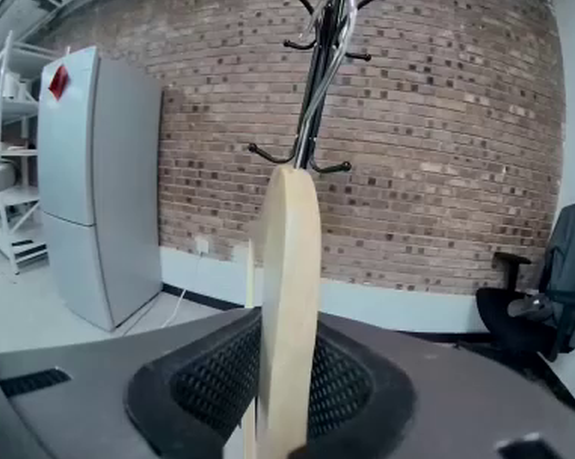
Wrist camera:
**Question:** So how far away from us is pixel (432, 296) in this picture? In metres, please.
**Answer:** 1.33 m

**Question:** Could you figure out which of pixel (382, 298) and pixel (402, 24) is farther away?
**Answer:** pixel (382, 298)

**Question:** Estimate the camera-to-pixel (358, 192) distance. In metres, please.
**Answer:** 1.21 m

